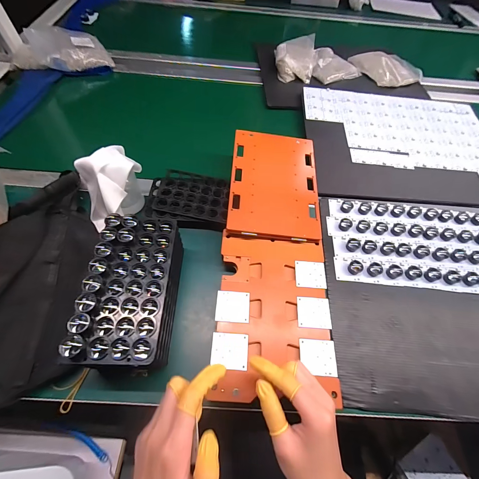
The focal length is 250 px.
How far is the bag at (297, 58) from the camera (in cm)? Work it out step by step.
Endpoints: (304, 35), (304, 83)
Real span ≈ 14.3 cm
Span in pixels = 83 − 35 = 48 px
Distance = focal length × real span ÷ span in pixels = 250 × 14.3 ÷ 48 = 74.5 cm
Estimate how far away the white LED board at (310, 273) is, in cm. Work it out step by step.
Endpoints: (295, 275), (325, 275)
Real span ≈ 4.9 cm
Span in pixels = 325 − 295 = 30 px
Distance = focal length × real span ÷ span in pixels = 250 × 4.9 ÷ 30 = 40.8 cm
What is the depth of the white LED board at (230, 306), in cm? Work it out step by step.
Endpoints: (215, 307), (249, 307)
Real span ≈ 4.9 cm
Span in pixels = 249 − 215 = 34 px
Distance = focal length × real span ÷ span in pixels = 250 × 4.9 ÷ 34 = 36.0 cm
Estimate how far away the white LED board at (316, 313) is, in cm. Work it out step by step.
Endpoints: (297, 313), (330, 313)
Real span ≈ 4.8 cm
Span in pixels = 330 − 297 = 33 px
Distance = focal length × real span ÷ span in pixels = 250 × 4.8 ÷ 33 = 36.4 cm
